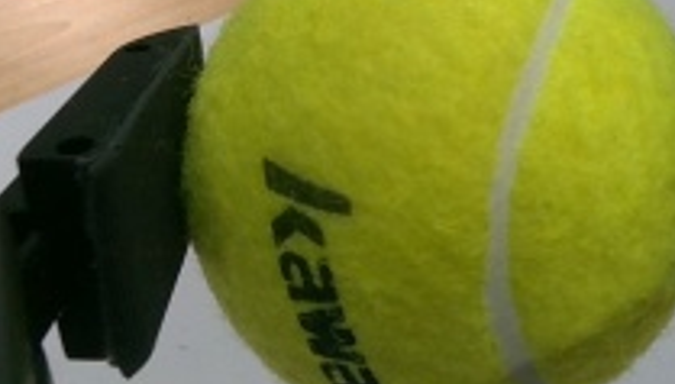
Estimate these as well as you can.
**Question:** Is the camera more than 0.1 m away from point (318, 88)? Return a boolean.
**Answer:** False

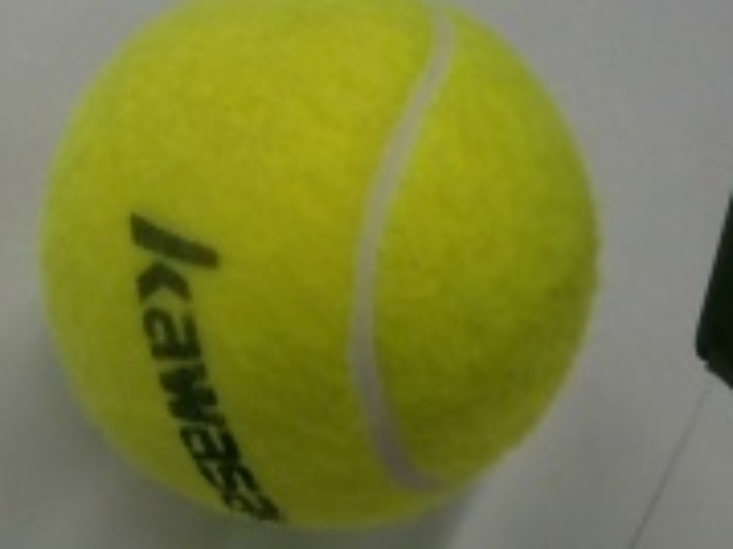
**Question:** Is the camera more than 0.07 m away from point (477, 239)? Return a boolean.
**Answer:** True

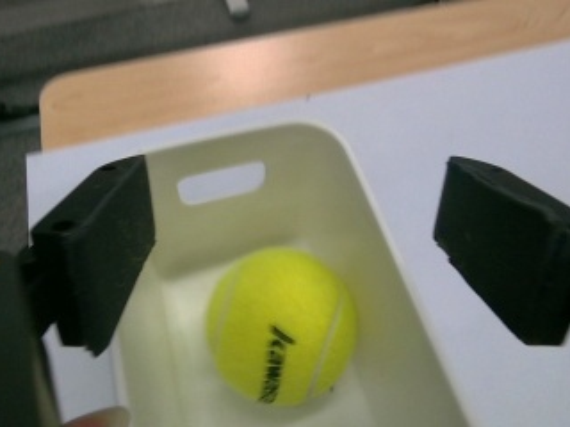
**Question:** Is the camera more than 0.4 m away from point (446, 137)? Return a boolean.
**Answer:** False

